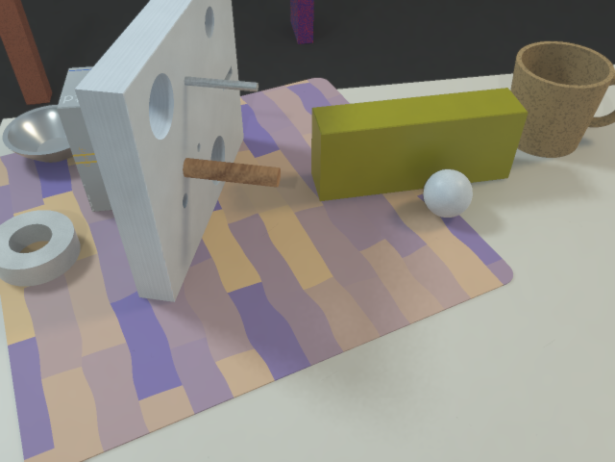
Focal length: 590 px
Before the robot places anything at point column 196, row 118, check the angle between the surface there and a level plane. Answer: 90°.
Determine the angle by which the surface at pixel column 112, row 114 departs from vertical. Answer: 0°.
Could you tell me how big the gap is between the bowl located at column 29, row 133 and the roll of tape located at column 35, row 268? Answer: 7 cm.
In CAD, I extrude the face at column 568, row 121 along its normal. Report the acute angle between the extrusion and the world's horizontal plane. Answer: 5°.
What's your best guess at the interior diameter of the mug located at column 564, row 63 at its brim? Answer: 8 cm.
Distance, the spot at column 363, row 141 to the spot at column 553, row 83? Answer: 18 cm.
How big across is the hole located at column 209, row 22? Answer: 2 cm.
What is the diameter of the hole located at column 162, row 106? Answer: 4 cm.
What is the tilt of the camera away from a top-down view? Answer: 46°.
